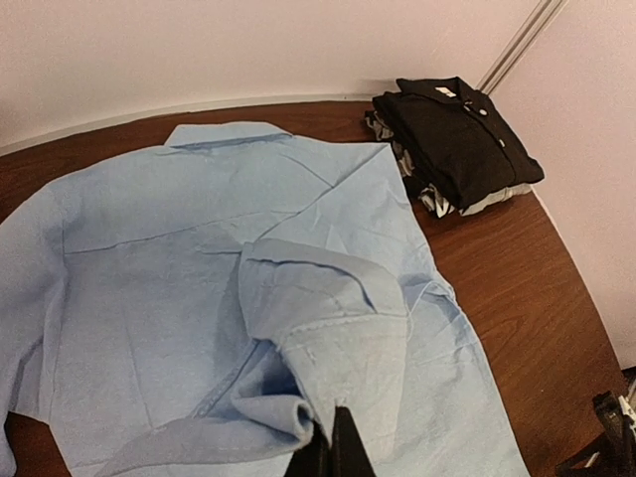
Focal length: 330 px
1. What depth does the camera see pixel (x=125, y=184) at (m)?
0.296 meters
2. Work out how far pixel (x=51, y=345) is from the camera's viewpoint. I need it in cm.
21.9 centimeters
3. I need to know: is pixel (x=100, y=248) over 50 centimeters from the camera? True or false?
False
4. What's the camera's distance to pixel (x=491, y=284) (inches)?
16.7 inches
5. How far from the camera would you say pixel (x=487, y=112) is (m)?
0.477 meters
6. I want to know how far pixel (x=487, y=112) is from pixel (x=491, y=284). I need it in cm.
28.2 centimeters
